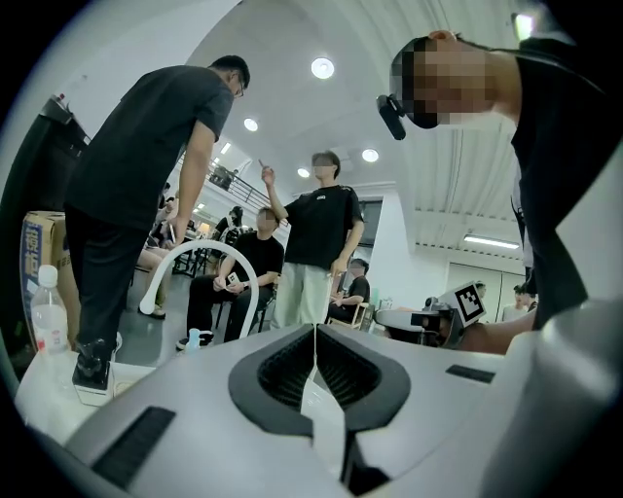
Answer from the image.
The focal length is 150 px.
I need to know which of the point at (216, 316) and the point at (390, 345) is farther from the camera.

the point at (216, 316)

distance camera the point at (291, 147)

~16.4 feet

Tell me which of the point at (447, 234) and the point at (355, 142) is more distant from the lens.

the point at (355, 142)

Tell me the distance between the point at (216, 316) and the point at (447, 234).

~14.9 feet

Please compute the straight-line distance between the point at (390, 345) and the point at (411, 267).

~15.2 feet

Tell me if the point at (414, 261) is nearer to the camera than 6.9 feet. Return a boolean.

false

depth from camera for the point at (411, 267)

~12.2 feet

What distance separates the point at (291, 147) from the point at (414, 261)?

~19.1 feet

